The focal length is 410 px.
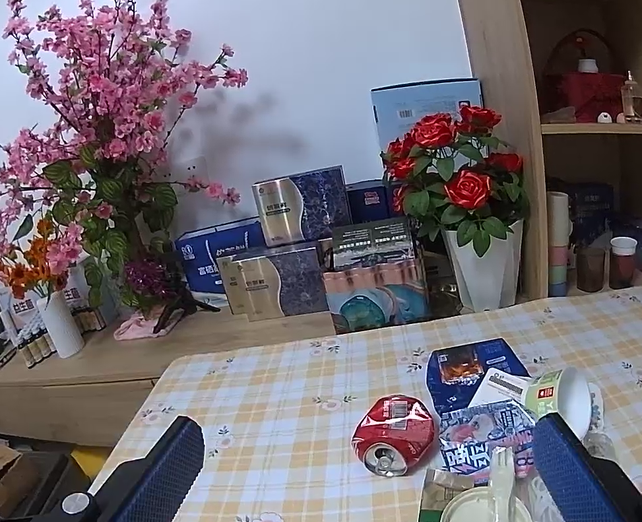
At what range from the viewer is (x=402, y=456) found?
0.396 meters

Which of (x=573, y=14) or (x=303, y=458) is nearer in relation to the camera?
(x=303, y=458)

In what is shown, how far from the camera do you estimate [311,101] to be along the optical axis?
3.371 ft

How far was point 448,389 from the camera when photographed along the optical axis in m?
0.527

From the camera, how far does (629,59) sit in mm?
726

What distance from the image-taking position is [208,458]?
50.9 cm

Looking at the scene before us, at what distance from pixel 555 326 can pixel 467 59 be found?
72.5 centimetres

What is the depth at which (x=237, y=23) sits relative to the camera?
97.9 centimetres

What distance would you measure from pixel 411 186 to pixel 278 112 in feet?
1.579

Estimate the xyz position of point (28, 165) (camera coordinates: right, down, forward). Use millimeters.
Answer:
(-756, -261, 824)

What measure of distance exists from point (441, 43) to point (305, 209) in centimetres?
57.4

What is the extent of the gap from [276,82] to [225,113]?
0.540ft

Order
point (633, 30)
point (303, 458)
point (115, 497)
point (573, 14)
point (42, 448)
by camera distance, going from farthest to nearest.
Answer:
point (42, 448), point (573, 14), point (633, 30), point (303, 458), point (115, 497)

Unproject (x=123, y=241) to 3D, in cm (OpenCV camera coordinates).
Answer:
(-54.5, -6.2, 102.4)

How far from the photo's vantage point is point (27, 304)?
122.1 cm

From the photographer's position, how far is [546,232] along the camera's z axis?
2.255ft

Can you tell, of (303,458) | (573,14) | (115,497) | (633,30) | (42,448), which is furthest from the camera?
(42,448)

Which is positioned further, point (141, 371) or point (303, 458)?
point (141, 371)

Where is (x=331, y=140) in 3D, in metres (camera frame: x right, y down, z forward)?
(0.024, -0.321, 1.054)

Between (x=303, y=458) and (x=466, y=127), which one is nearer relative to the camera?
(x=303, y=458)

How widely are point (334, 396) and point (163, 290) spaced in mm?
705

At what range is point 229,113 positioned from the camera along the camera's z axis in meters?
1.064

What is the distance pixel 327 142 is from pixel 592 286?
755 millimetres
